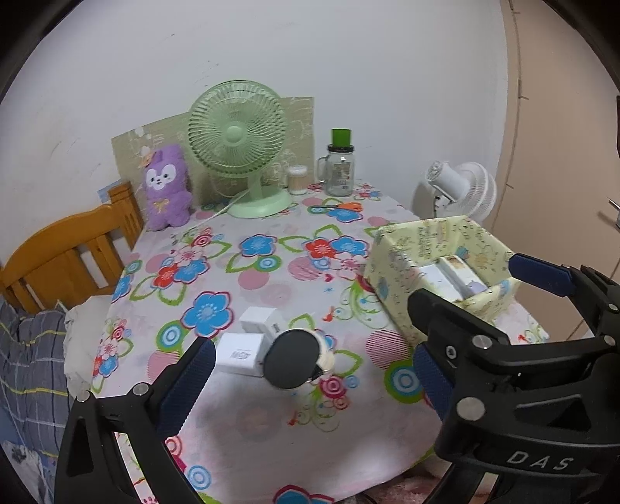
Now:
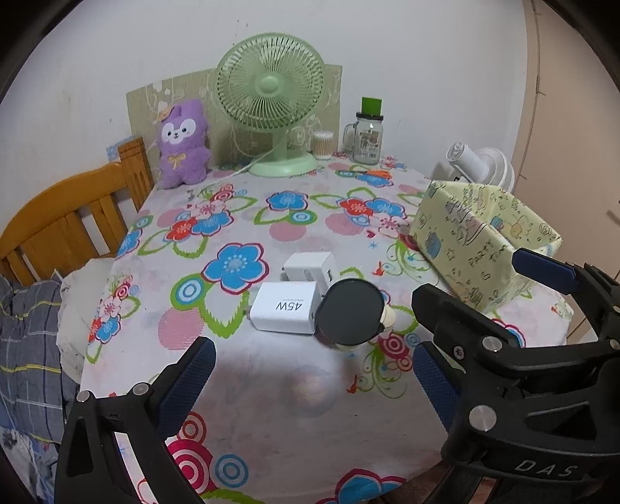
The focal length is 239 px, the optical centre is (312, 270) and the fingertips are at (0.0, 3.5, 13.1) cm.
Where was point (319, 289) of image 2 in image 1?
[267, 340]
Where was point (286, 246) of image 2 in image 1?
[250, 294]
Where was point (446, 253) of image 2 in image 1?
[392, 298]
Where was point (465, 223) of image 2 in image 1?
[405, 273]
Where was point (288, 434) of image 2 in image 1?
[240, 453]
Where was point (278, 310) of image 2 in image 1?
[232, 358]
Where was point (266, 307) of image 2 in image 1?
[224, 355]
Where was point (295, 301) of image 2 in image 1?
[245, 351]
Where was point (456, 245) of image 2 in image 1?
[400, 292]
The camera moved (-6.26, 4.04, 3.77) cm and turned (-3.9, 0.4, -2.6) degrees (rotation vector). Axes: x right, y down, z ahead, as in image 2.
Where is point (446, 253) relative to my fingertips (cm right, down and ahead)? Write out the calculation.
Match in image 1: (392, 298)
Lens distortion: too large to triangulate
Depth ≈ 25.8 cm
Right of the camera ≈ 16.3 cm
Down from the camera ≈ -2.1 cm
Offset = (right, down, depth) - fingertips = (16.3, -2.1, 25.8) - (0.0, 3.5, 13.1) = (16.3, -5.6, 12.7) cm
Between the fingers? no
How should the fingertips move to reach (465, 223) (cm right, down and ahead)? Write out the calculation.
Match in image 1: (405, 273)
Lens distortion: too large to triangulate
Depth ≈ 21.5 cm
Right of the camera ≈ 16.5 cm
Down from the camera ≈ -5.1 cm
Offset = (right, down, depth) - fingertips = (16.5, -5.1, 21.5) - (0.0, 3.5, 13.1) = (16.5, -8.6, 8.4) cm
Between the fingers? no
